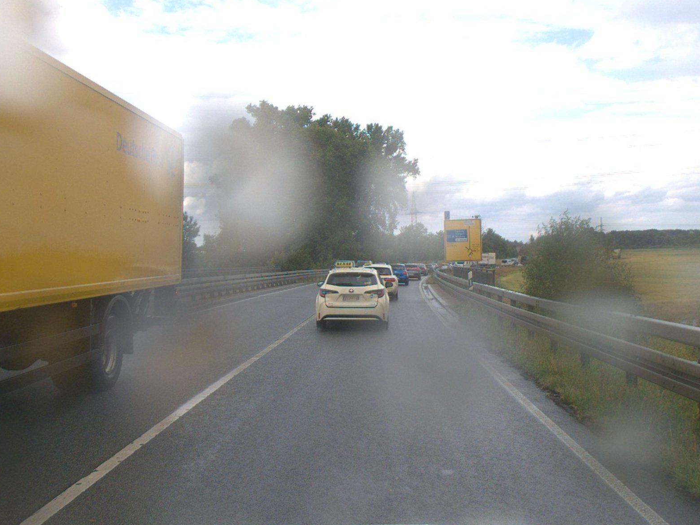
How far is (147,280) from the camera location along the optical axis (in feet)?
31.8

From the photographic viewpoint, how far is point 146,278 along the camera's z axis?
9676mm

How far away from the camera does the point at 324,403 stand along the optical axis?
8.06 metres

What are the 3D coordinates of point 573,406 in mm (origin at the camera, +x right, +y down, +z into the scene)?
(2442, 1501, 7809)

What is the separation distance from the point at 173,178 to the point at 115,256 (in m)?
2.56

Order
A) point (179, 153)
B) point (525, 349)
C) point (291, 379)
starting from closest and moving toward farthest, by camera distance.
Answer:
point (291, 379) < point (179, 153) < point (525, 349)

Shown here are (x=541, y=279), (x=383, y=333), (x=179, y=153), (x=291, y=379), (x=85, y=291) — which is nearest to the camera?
(x=85, y=291)

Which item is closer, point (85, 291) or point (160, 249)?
point (85, 291)

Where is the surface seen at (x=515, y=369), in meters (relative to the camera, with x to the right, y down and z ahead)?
(2.56, 1.57, 11.08)

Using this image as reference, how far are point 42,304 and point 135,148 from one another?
2961 millimetres

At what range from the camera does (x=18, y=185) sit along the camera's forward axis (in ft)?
20.2

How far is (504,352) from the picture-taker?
12766 mm

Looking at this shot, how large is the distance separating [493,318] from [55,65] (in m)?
14.7

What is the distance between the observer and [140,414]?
7476 millimetres

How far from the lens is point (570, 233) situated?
19.7 meters

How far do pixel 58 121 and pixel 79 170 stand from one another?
23.4 inches

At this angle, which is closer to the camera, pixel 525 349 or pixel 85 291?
pixel 85 291

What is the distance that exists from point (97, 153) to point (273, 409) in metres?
3.26

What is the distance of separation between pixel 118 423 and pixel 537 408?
4.34m

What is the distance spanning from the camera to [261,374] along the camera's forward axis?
9.89 metres

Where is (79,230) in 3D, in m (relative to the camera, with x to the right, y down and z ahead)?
(-2.76, -0.31, 7.46)

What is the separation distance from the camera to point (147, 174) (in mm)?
9593

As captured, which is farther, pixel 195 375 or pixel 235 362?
pixel 235 362
